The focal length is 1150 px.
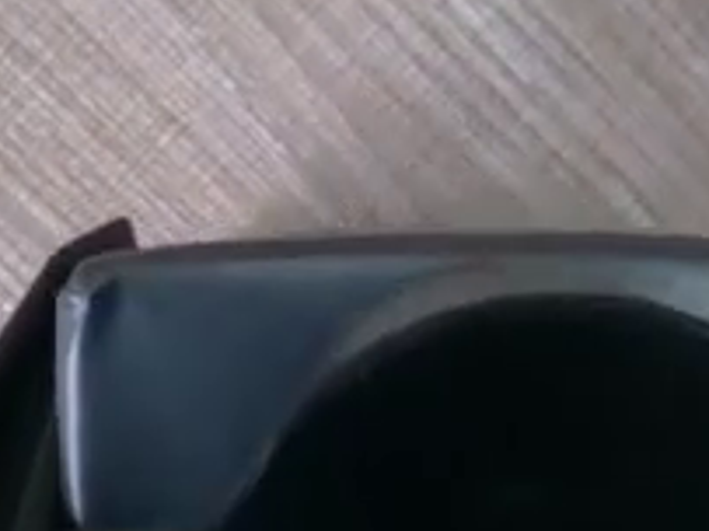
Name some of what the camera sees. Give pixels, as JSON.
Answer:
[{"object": "dark box", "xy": [235, 323]}]

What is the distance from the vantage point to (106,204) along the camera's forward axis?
0.566 feet

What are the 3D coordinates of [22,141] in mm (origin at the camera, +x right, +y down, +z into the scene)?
(-50, -19, 170)

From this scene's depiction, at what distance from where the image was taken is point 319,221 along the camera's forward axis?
0.579 feet

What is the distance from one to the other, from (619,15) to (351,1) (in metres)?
0.042

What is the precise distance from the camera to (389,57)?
0.576 ft

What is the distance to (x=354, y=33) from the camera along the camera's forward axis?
0.572 ft

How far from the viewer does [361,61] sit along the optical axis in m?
0.175

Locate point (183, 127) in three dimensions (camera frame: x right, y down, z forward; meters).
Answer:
(-0.026, -0.021, 0.173)

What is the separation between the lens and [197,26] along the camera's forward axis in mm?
172

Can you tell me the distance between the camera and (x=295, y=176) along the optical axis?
175mm

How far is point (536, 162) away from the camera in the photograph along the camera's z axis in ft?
0.590
